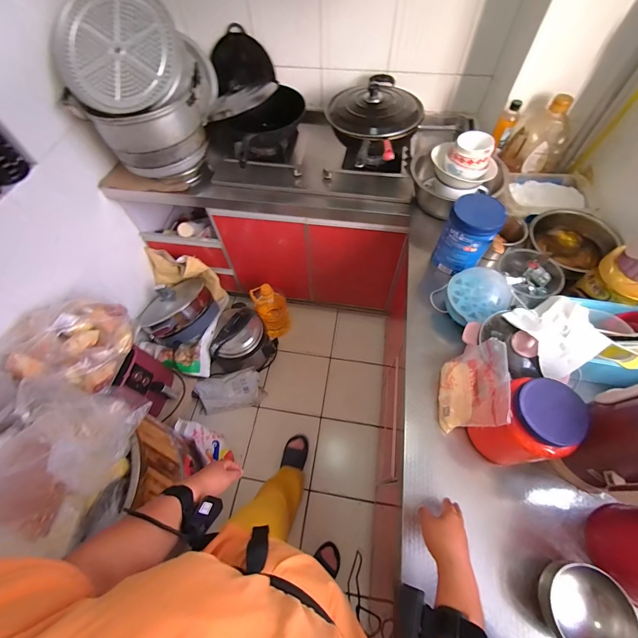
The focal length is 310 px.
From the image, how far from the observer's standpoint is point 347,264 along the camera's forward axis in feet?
4.992

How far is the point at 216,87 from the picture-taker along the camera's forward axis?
1.144 m

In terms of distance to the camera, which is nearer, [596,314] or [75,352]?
[596,314]

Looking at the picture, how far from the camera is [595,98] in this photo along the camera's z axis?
80.8cm

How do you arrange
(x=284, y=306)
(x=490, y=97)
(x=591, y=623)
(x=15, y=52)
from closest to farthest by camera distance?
(x=591, y=623) → (x=15, y=52) → (x=490, y=97) → (x=284, y=306)

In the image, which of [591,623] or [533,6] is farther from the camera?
[533,6]

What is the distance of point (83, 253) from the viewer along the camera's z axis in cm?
113.7

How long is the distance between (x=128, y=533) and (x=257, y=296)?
1.078 m

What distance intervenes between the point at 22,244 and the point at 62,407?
1.873 ft

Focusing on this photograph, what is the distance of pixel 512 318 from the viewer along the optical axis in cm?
65.5

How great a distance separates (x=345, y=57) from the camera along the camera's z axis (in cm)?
106.6

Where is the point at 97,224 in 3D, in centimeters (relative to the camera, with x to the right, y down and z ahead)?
(-83.9, -35.7, 116.7)

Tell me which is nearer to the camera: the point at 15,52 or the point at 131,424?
the point at 131,424

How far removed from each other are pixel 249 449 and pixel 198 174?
111.5cm

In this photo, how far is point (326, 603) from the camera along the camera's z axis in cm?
39.7

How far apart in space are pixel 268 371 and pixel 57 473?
2.927ft

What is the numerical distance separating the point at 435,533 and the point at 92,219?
140.2 cm

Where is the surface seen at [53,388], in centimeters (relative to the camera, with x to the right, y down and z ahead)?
(-58.3, 15.3, 67.5)

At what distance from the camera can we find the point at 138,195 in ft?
4.188

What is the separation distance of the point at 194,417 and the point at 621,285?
147.6cm

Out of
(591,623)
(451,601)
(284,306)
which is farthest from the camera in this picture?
(284,306)

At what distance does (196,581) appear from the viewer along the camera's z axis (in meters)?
0.255

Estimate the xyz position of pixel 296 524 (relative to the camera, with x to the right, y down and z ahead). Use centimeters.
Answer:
(-8.4, 75.4, 112.8)
